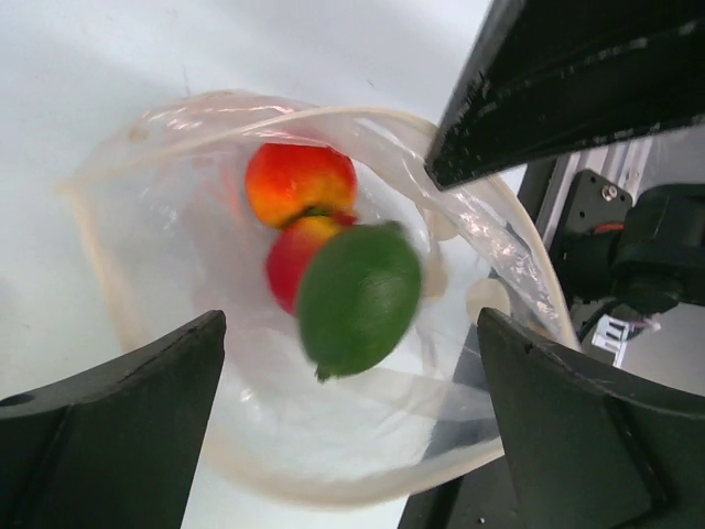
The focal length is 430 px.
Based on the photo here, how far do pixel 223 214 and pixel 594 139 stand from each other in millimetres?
274

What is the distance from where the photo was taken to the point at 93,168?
31.3cm

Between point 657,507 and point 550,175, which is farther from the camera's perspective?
point 550,175

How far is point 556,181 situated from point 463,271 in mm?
137

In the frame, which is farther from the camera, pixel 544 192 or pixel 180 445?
pixel 544 192

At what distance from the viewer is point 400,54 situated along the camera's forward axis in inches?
15.61

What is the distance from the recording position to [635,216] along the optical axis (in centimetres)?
33.4

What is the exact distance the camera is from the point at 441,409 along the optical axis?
376mm

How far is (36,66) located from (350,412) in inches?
13.81

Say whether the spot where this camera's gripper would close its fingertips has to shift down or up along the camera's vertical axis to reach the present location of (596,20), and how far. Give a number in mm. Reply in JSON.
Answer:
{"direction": "up", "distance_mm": 76}

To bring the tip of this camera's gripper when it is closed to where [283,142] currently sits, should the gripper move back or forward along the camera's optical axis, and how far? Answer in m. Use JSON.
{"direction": "forward", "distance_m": 0.147}

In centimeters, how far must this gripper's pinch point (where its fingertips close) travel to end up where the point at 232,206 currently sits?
21.8

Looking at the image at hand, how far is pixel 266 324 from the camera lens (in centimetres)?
33.8

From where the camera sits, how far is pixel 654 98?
0.110 metres

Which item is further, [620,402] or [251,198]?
[251,198]

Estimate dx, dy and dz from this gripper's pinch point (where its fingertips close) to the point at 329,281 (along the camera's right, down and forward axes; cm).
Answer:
(-1.0, -0.9, 6.3)

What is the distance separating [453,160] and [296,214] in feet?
0.597

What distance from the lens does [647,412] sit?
63 millimetres

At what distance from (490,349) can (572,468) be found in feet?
0.172

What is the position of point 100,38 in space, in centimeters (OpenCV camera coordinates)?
(-19.2, -17.0, 32.4)

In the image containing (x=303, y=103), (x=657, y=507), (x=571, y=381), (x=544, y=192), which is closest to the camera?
(x=657, y=507)

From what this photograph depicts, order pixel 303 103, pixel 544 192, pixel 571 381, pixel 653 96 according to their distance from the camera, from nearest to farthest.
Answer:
pixel 571 381 < pixel 653 96 < pixel 303 103 < pixel 544 192

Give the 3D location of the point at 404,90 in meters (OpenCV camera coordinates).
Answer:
(0.046, -0.157, 0.394)

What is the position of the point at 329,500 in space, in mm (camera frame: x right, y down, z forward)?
(-19, 187, 335)

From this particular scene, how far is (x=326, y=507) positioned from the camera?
0.334 meters

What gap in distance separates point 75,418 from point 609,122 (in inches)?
5.48

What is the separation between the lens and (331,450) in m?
0.345
